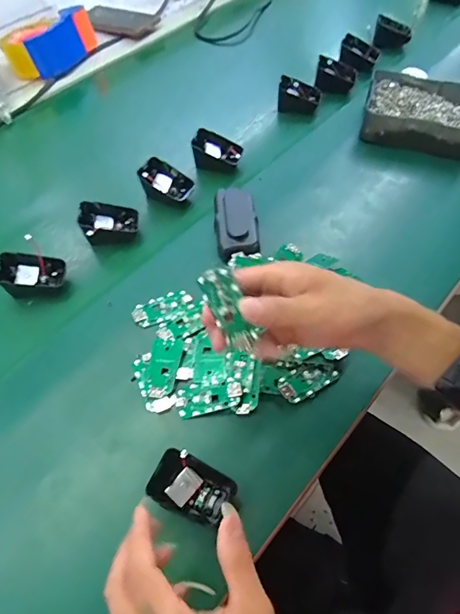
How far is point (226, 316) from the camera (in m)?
0.305
